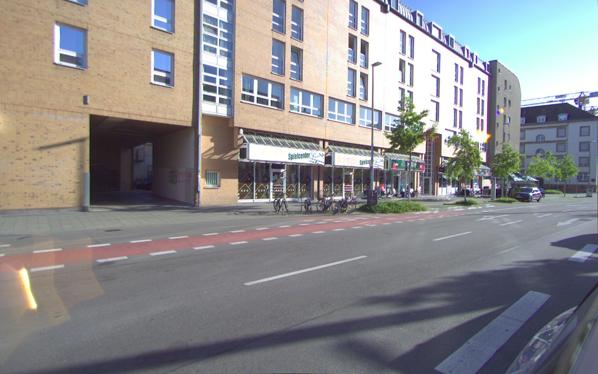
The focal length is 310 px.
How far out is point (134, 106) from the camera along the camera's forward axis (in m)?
15.3

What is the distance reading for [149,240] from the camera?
8.25 metres

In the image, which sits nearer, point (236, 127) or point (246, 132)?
point (236, 127)

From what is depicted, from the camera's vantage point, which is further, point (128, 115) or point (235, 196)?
point (235, 196)

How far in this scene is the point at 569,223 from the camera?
12.5 metres

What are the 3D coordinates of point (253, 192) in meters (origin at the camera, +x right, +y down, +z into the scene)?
(-2.77, 0.57, 20.88)

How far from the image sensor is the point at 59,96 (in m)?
13.4

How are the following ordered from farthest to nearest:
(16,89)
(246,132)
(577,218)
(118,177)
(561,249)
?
(118,177) → (246,132) → (577,218) → (16,89) → (561,249)

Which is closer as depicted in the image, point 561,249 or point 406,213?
point 561,249

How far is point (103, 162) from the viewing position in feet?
93.8

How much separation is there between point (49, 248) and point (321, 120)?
19079mm

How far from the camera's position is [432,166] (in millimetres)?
37093

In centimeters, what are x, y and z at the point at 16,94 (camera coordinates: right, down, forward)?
(-1124, -344, 1247)

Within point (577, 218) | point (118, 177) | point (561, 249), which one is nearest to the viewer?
point (561, 249)

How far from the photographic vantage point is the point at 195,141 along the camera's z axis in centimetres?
1743

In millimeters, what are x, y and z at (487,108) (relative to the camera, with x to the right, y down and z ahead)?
(28591, -10618, 45834)

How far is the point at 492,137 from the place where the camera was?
47001 millimetres

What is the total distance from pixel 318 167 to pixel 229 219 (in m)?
12.4

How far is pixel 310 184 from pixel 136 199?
12251 millimetres

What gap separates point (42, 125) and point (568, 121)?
8976 cm

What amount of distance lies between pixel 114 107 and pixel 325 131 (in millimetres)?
14226

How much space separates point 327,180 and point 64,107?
17781mm

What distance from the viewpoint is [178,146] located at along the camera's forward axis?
1940 cm
